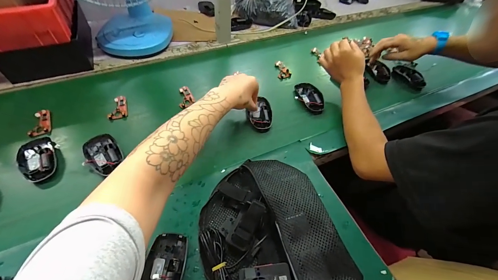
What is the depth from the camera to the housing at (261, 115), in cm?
56.1
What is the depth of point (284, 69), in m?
0.662
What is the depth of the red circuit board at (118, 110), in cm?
53.8
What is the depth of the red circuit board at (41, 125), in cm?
49.7
